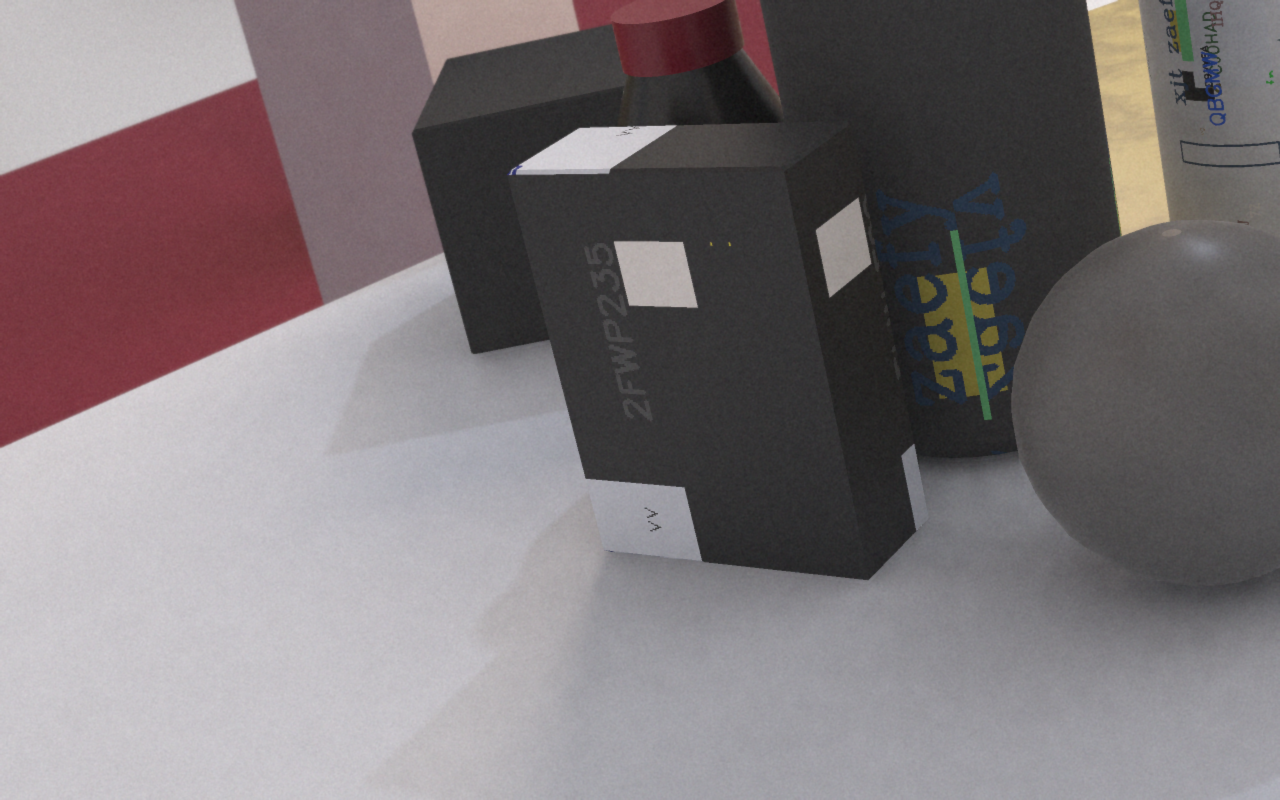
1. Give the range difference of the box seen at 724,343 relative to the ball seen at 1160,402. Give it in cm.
6.4
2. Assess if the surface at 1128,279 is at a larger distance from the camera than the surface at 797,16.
Nope
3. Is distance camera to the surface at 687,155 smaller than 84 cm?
Yep
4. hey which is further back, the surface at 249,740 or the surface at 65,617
surface at 65,617
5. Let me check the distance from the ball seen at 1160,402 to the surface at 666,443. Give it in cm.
12.4
